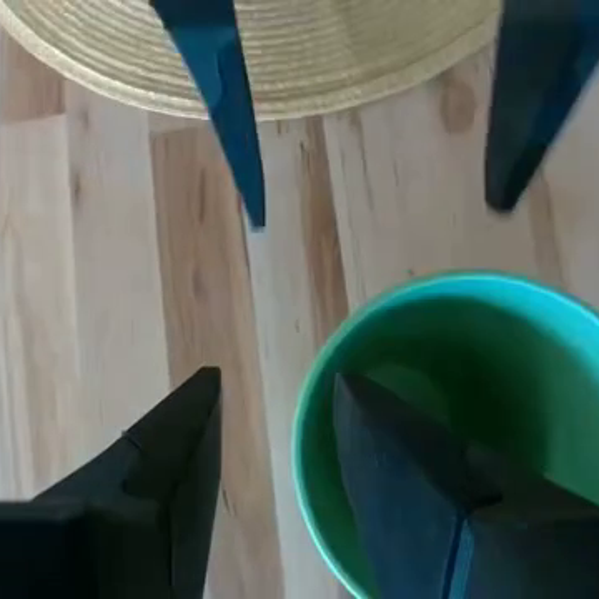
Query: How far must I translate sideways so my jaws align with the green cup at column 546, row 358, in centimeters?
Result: 7.5 cm right.
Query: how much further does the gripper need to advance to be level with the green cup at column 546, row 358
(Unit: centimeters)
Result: 3.8 cm.
